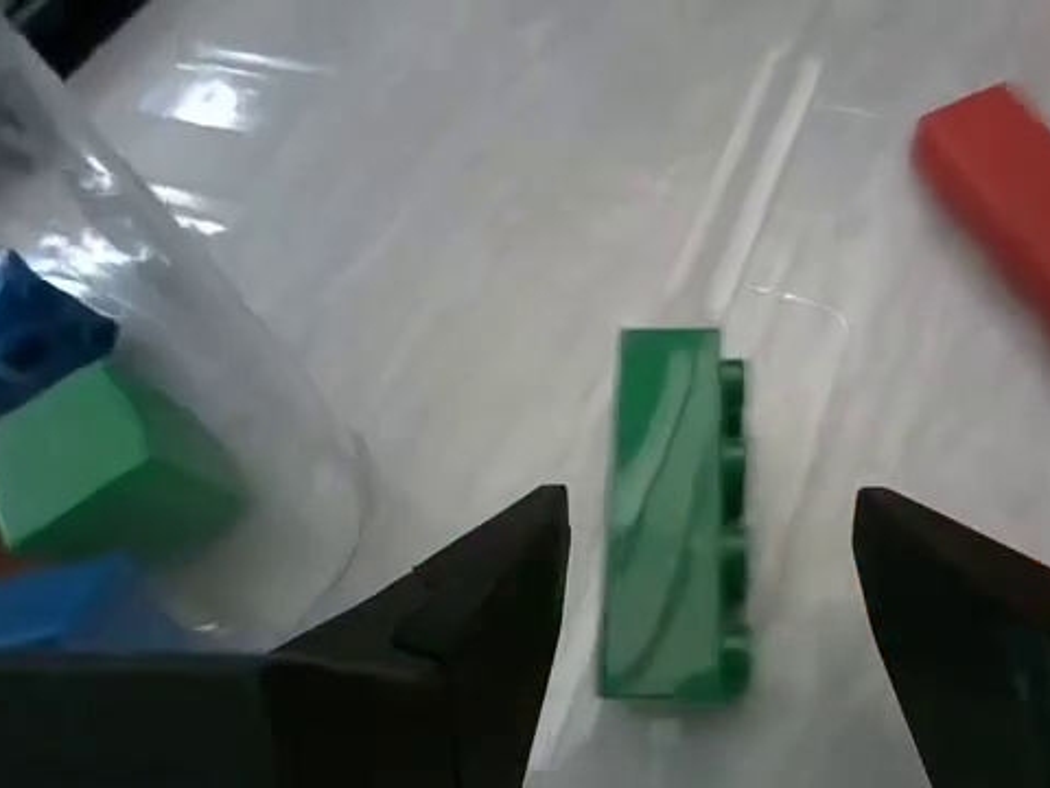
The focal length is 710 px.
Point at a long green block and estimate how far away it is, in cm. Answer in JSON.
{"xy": [108, 469], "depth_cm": 13.7}
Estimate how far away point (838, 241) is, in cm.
17.5
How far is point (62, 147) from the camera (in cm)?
23.4
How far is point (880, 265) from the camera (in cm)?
17.0
